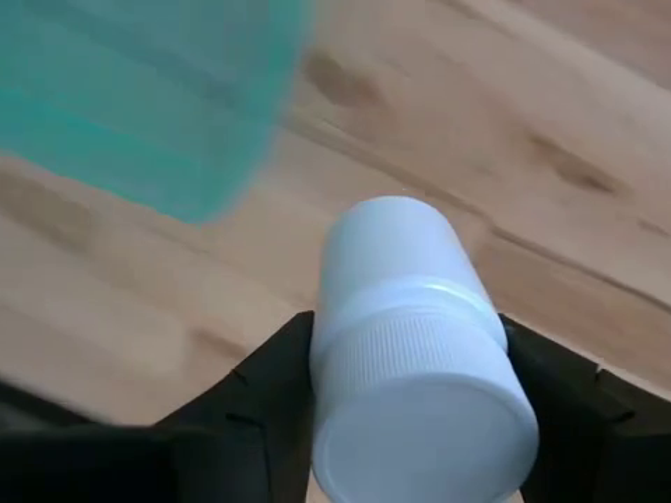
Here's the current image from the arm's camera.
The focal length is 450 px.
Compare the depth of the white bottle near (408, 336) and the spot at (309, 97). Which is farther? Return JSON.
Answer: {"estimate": "spot at (309, 97)"}
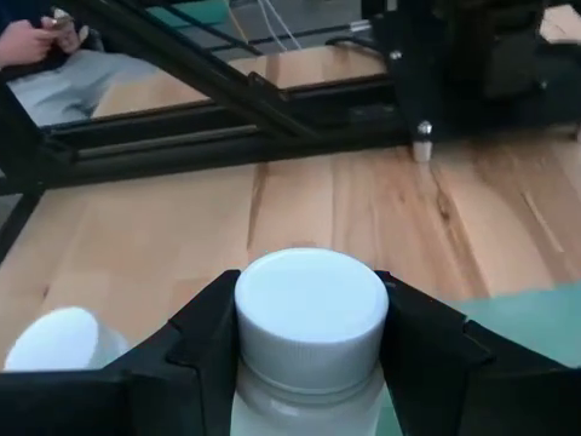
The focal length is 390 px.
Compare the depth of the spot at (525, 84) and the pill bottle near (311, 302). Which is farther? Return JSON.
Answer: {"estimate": "spot at (525, 84)"}
